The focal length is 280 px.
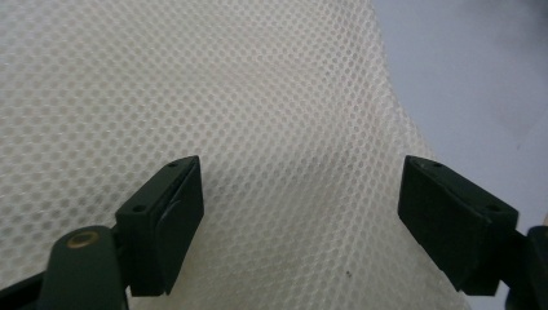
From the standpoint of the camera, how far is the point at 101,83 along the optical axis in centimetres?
13.1

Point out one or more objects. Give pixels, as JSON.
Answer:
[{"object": "mesh cloth", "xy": [259, 116]}]

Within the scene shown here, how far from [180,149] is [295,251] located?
0.075 metres

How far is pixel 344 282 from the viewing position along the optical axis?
0.426ft

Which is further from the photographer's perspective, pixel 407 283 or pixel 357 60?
pixel 357 60

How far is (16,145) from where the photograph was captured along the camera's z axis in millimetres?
104

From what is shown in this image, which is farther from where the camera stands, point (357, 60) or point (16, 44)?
point (357, 60)

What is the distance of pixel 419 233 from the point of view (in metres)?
0.090

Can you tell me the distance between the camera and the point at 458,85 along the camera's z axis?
0.223 m

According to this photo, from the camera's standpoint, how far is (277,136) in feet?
0.511

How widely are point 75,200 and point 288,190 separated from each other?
95mm

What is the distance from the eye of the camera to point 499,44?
0.251 meters

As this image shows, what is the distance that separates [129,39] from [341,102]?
123mm

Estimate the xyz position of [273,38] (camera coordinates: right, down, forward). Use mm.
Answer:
(-1, -72, 172)

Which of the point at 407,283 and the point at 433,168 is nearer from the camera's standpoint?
the point at 433,168

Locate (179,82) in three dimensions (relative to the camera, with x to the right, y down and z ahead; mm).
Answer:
(-51, -39, 149)

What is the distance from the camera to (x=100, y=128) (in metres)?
0.124

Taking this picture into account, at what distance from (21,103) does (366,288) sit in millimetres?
164
